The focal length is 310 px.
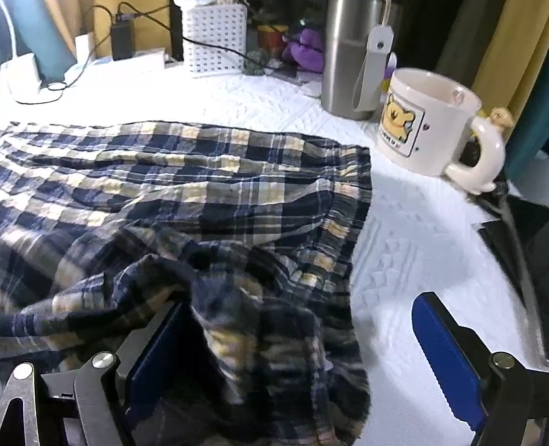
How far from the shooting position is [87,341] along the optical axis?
104mm

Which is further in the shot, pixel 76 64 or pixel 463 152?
pixel 76 64

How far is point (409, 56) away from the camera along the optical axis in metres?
0.577

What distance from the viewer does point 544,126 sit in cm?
50.7

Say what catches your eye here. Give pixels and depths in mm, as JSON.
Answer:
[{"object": "cartoon mug", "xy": [432, 132], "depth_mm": 250}, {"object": "cover", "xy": [407, 251], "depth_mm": 215}, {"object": "white basket", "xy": [213, 37], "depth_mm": 390}, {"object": "steel tumbler", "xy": [349, 54], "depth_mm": 293}, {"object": "pants", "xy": [145, 200], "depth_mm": 189}]

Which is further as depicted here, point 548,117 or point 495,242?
point 548,117

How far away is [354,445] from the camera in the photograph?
0.410 ft

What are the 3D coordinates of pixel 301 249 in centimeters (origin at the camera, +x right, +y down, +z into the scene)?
(1.6, 1.6, 18.9)

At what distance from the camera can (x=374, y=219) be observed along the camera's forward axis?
237 mm

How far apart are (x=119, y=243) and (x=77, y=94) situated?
0.415m

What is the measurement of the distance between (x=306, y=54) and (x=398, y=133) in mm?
213

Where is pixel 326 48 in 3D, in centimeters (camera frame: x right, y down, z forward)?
(5.6, -20.2, 31.5)

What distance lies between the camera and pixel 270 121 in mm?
341

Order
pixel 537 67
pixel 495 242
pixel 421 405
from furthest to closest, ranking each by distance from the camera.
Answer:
pixel 537 67 > pixel 495 242 > pixel 421 405

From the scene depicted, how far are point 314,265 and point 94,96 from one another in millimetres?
427

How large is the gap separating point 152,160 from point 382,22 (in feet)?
0.855

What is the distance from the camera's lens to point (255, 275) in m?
0.161

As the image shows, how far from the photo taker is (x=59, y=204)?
0.224 m
